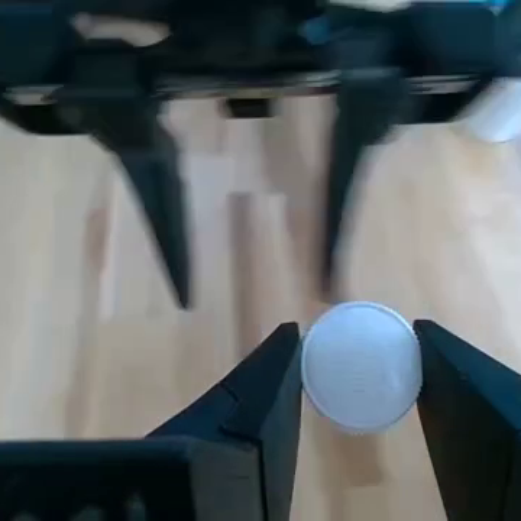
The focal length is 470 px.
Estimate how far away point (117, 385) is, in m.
0.28
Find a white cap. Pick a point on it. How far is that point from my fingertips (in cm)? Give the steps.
Where the fingertips would meet: pixel (361, 342), depth ≈ 10.9 cm
White cap: pixel (361, 366), depth ≈ 9.7 cm
Forward = object depth − fingertip depth = 9.7 − 10.9 = -1.2 cm
Right of the fingertips ≈ -0.1 cm
Down from the fingertips ≈ 0.3 cm
Distance = √(forward² + right² + down²) = √((-1.2)² + (-0.1)² + 0.3²) = 1.2 cm
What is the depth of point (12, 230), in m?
0.32
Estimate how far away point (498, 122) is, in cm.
48.8
